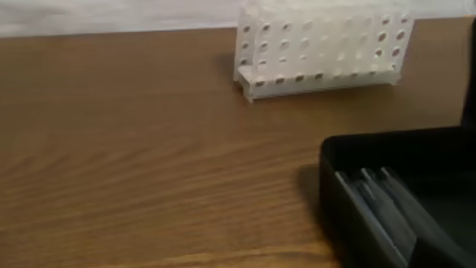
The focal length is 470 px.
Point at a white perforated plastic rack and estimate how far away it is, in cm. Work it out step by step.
Location: (319, 41)
Endpoints: (236, 52), (410, 31)
Size in pixels = √((410 − 236)² + (52 − 31)²) = 175 px
True size ≈ 18.1 cm
Distance from the camera = focal length × true size / size in pixels = 470 × 18.1 / 175 = 48.6 cm
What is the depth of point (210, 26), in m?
0.642
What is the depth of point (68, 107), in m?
0.462
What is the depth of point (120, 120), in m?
0.444
